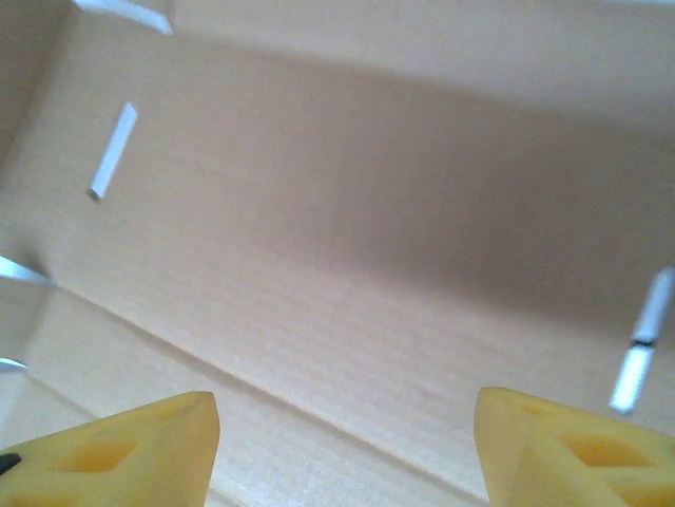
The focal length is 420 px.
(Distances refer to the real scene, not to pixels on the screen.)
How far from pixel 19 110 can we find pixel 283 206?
0.196 meters

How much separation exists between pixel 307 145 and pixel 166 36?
0.116m

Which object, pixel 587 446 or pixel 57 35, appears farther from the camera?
pixel 57 35

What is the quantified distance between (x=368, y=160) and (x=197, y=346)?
4.82 inches

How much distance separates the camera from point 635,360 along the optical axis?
156mm

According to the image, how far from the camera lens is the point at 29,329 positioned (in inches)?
9.21

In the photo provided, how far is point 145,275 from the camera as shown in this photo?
219 millimetres

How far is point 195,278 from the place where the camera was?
21.0 centimetres

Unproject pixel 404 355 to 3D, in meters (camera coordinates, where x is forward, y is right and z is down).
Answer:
(0.178, 0.029, 0.042)

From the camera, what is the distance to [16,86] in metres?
0.265

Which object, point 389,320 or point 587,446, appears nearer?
point 587,446

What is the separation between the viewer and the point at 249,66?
0.723ft

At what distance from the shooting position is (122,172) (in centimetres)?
23.2

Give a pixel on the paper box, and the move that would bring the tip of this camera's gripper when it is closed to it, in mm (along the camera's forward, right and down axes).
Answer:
(348, 243), offset (99, 3, -41)

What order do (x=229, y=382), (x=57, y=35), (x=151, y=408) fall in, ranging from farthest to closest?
(x=57, y=35), (x=229, y=382), (x=151, y=408)

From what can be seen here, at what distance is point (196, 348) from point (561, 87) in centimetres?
20.5

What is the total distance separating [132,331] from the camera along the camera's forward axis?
21.6 cm

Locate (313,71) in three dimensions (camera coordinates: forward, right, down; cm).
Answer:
(21.0, -1.2, -9.4)
